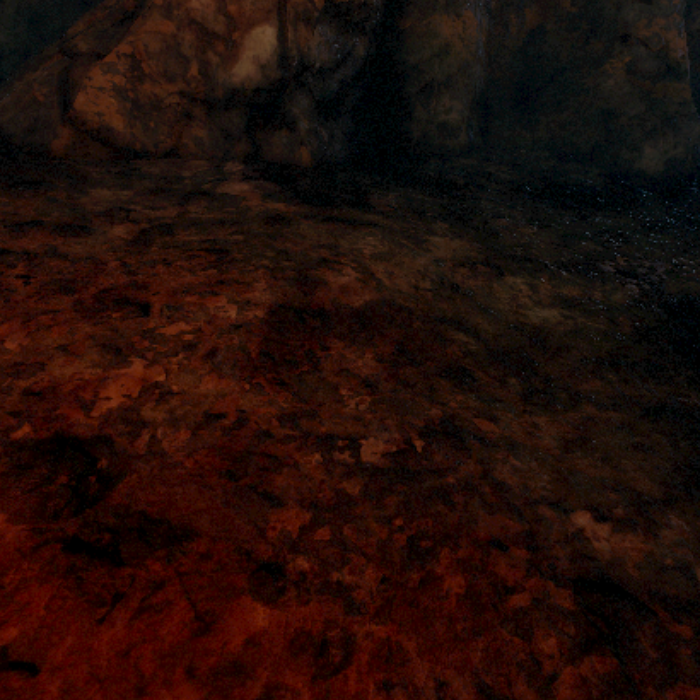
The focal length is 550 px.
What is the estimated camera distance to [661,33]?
142 inches

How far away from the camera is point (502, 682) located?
95 centimetres

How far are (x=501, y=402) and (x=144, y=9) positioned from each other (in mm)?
2739

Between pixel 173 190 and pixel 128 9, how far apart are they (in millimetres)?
1265

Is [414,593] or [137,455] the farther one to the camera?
[137,455]

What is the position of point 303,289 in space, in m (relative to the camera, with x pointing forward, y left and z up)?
(1.84, 0.15, 0.22)

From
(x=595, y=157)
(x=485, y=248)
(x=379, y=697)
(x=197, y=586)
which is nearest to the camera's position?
(x=379, y=697)

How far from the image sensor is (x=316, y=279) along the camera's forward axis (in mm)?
1898

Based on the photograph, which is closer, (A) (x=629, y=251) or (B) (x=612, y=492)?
(B) (x=612, y=492)

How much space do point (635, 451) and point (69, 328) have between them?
1.58 meters

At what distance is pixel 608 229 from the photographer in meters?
2.70

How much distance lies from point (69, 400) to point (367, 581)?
32.0 inches

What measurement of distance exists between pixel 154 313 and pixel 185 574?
84 centimetres

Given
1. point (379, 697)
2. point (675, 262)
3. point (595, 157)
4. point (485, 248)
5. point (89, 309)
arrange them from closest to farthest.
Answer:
1. point (379, 697)
2. point (89, 309)
3. point (485, 248)
4. point (675, 262)
5. point (595, 157)

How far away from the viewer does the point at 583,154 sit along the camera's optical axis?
12.7 feet

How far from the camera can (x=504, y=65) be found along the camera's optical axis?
3.96m

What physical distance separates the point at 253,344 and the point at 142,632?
0.78 meters

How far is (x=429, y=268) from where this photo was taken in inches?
81.3

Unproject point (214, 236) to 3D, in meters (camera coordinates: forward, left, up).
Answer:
(2.11, 0.52, 0.45)

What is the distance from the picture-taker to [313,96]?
9.81 feet

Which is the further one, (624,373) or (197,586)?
(624,373)

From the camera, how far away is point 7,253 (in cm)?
192

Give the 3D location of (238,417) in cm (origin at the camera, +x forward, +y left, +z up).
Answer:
(136, 26, -15)
